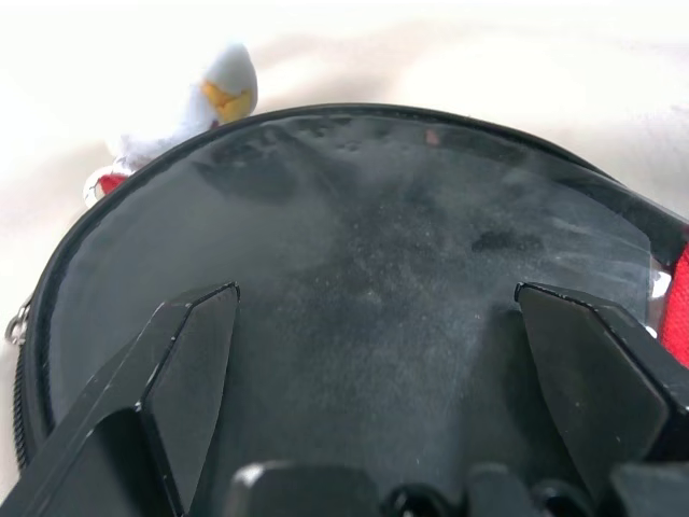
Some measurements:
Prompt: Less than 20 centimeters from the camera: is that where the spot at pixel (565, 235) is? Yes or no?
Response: Yes.

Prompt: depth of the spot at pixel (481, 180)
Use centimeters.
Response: 14.2 centimeters.

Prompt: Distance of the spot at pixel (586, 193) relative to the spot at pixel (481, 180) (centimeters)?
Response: 3.3 centimeters.

